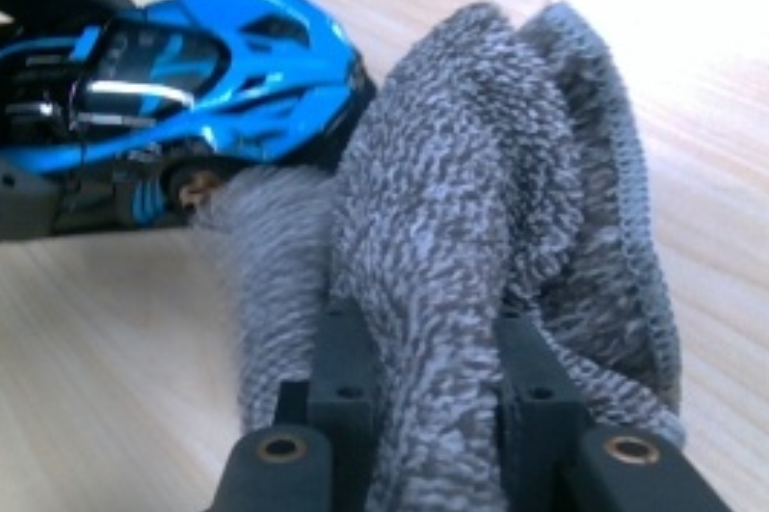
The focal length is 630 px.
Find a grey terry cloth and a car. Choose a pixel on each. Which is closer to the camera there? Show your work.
Grey terry cloth: at (481, 206), depth ≈ 9.6 cm
Car: at (212, 85), depth ≈ 14.6 cm
Compare the depths: 9.6 < 14.6
Closer: grey terry cloth
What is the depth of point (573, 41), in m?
0.127
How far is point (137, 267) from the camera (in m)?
0.221
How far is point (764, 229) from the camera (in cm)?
18.2
